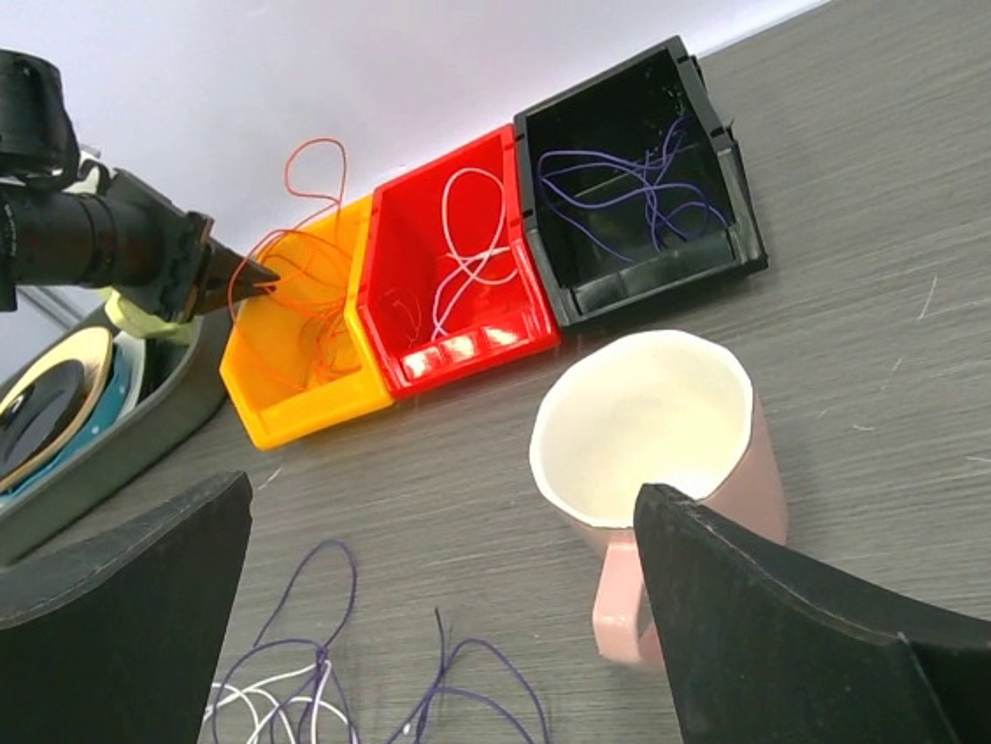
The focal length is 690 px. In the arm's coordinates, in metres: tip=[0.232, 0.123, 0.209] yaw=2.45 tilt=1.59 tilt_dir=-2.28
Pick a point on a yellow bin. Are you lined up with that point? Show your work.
Yellow bin: pixel (299, 372)
Where the gripper would land if it went straight down: (623, 673)
Gap right in the image ≈ -0.245 m
Gap up in the image ≈ 0.314 m
Image right, in the arm's axes = (cos(yaw), sin(yaw)) = (cos(2.45), sin(2.45)) = (-0.770, 0.638)
Image up, in the arm's axes = (-sin(yaw), cos(yaw)) = (-0.638, -0.770)
Move = gap right × image right + gap up × image up = -0.245 × (-0.770, 0.638) + 0.314 × (-0.638, -0.770) = (-0.012, -0.398) m
Target = tip + move = (0.232, 0.123) + (-0.012, -0.398) = (0.220, -0.275) m
Distance to move = √((-0.012)² + (-0.398)²) = 0.398 m
Lined up (within 0.02 m)? 0.398 ≥ 0.02, so no
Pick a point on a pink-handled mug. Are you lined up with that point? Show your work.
Pink-handled mug: pixel (662, 407)
Where the gripper would land if it went straight down: (623, 673)
Gap right in the image ≈ 0.034 m
Gap up in the image ≈ 0.102 m
Image right, in the arm's axes = (cos(yaw), sin(yaw)) = (cos(2.45), sin(2.45)) = (-0.770, 0.638)
Image up, in the arm's axes = (-sin(yaw), cos(yaw)) = (-0.638, -0.770)
Move = gap right × image right + gap up × image up = 0.034 × (-0.770, 0.638) + 0.102 × (-0.638, -0.770) = (-0.091, -0.057) m
Target = tip + move = (0.232, 0.123) + (-0.091, -0.057) = (0.141, 0.066) m
Distance to move = √((-0.091)² + (-0.057)²) = 0.107 m
Lined up (within 0.02 m)? 0.107 ≥ 0.02, so no
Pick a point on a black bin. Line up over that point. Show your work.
Black bin: pixel (607, 255)
Where the gripper would land if it went straight down: (623, 673)
Gap right in the image ≈ 0.014 m, ignoring height (the point only appears left of the landing spot because of the viewpoint)
Gap up in the image ≈ 0.310 m
Image right, in the arm's axes = (cos(yaw), sin(yaw)) = (cos(2.45), sin(2.45)) = (-0.770, 0.638)
Image up, in the arm's axes = (-sin(yaw), cos(yaw)) = (-0.638, -0.770)
Move = gap right × image right + gap up × image up = 0.014 × (-0.770, 0.638) + 0.310 × (-0.638, -0.770) = (-0.209, -0.230) m
Target = tip + move = (0.232, 0.123) + (-0.209, -0.230) = (0.023, -0.107) m
Distance to move = √((-0.209)² + (-0.230)²) = 0.311 m
Lined up already (within 0.02 m)? 0.311 ≥ 0.02, so no
